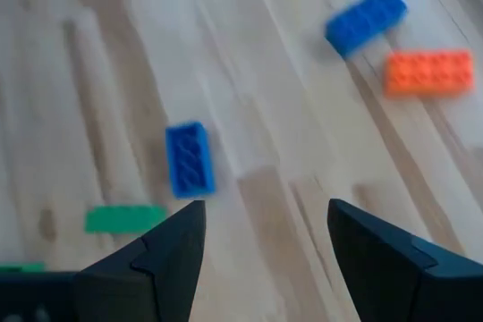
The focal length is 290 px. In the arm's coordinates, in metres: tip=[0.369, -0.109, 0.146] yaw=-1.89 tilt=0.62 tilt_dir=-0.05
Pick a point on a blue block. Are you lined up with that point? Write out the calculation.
Blue block: at (186, 137)
Spot straight below the gripper: (287, 223)
Offset right in the picture ≈ -0.087 m
Offset up in the picture ≈ 0.075 m
Picture right, in the arm's axes = (cos(yaw), sin(yaw)) = (cos(-1.89), sin(-1.89)) = (-0.314, -0.949)
Picture up, in the arm's axes = (-sin(yaw), cos(yaw)) = (0.949, -0.314)
Move = offset right · picture right + offset up · picture up = -0.087 · (-0.314, -0.949) + 0.075 · (0.949, -0.314) = (0.098, 0.059) m
Target = tip + move = (0.369, -0.109) + (0.098, 0.059) = (0.467, -0.050) m
Length of the move = √(0.098² + 0.059²) = 0.114 m
Lined up (within 0.02 m)? 0.114 ≥ 0.02, so no
